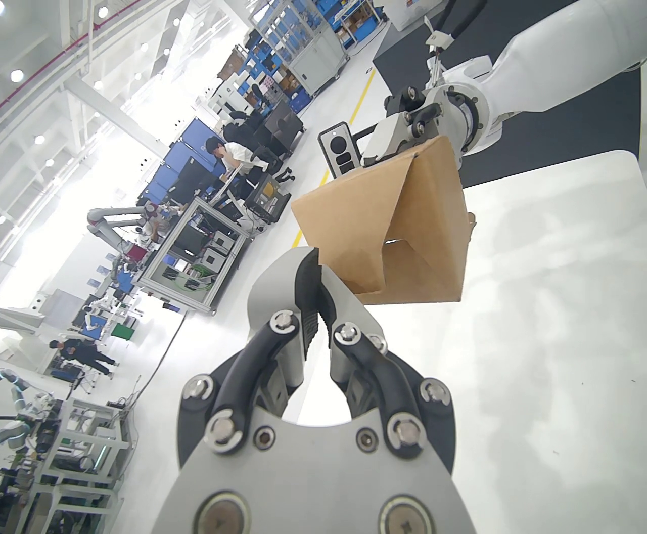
Operator: What is the distance between the spot at (535, 249) and the table at (556, 303), measured point to point?
1) 20.4 cm
2) 10.5 cm
Robot: 2) 10.5 cm
Operator: i need the depth for the table at (556, 303)
1) 10.5 cm
2) 19.0 cm
3) 5.8 cm
4) 34.5 cm
Robot: 4) 34.5 cm
Operator: Could you estimate how far the spot at (158, 311) is from the camera?
1) 1058.6 cm
2) 519.4 cm
Robot: 2) 519.4 cm
Operator: Need depth of the spot at (535, 249) from the camera.
1) 40.1 cm
2) 11.3 cm
3) 21.3 cm
4) 75.5 cm
Robot: 1) 40.1 cm
